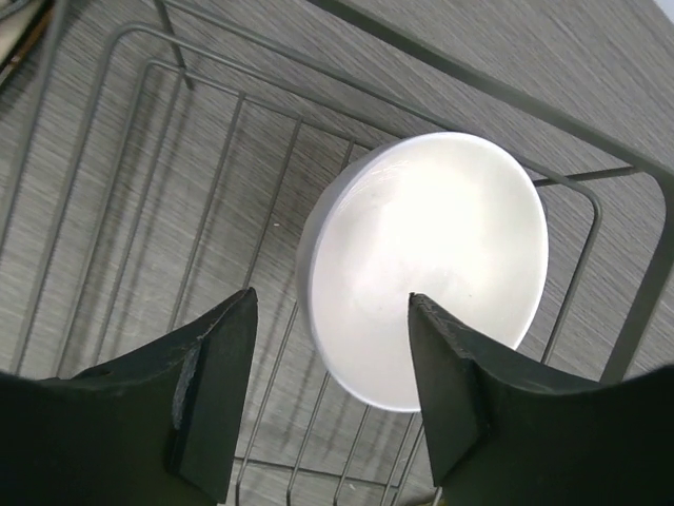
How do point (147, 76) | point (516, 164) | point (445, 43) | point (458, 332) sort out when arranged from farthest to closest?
point (445, 43) → point (147, 76) → point (516, 164) → point (458, 332)

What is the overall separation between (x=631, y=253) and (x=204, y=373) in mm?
321

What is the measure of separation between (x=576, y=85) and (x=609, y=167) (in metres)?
0.061

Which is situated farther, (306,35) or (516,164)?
(306,35)

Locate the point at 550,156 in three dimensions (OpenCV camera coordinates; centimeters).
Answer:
(14.0, -6.3, 27.0)

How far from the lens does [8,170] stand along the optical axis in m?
0.203

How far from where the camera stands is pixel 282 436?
0.256 metres

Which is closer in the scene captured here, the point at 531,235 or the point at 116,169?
the point at 531,235

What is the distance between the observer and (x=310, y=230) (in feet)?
0.496

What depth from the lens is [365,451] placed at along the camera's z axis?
27.2cm

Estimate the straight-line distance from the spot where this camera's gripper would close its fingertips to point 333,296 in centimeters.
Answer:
0.5

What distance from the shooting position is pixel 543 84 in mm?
261

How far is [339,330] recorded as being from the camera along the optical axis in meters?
0.157

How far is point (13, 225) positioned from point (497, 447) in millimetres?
242

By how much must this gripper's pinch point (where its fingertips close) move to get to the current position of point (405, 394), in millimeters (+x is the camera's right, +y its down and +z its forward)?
(31, 43, 26)

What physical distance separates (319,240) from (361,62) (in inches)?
5.50

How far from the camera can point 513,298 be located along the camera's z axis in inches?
7.33

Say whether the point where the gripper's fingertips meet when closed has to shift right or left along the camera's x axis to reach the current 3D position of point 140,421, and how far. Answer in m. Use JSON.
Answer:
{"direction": "left", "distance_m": 0.027}

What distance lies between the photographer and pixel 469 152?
16.0cm

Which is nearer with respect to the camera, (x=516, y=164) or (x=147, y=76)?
(x=516, y=164)

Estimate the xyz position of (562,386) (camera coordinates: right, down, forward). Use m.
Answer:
(0.036, 0.021, 0.066)

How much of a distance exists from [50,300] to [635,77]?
1.269ft

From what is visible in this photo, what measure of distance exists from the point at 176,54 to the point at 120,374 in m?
0.171

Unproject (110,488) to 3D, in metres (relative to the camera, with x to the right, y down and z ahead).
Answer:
(-0.034, 0.035, 0.060)

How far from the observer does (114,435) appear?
56mm

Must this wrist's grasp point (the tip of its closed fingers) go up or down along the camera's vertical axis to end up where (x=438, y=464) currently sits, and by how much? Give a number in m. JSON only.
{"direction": "down", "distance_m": 0.035}

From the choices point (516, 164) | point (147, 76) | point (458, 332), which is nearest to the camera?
point (458, 332)
